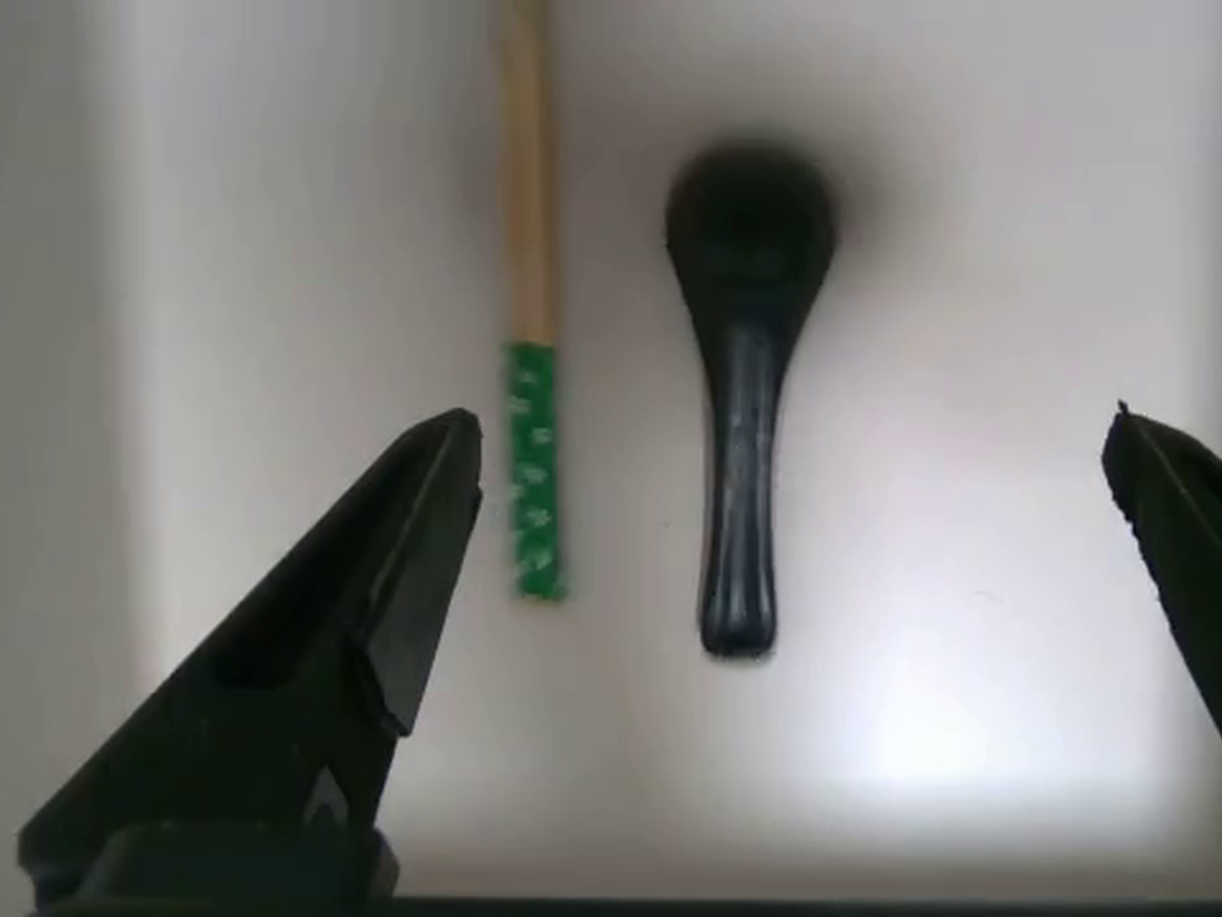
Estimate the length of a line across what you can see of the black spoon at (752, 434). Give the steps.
Real size ≈ 14.7 cm
Opposite edges: (752, 141), (752, 658)
Apparent size = 658 − 141 = 517 px
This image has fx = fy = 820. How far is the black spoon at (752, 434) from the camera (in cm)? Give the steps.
Distance = focal length × real size / apparent size = 820 × 14.7 / 517 = 23.3 cm
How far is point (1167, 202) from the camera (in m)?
0.222
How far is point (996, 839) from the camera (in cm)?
27.6
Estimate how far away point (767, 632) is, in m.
0.243
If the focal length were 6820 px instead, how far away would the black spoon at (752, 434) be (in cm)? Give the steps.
Distance = focal length × real size / apparent size = 6820 × 14.7 / 517 = 193.9 cm
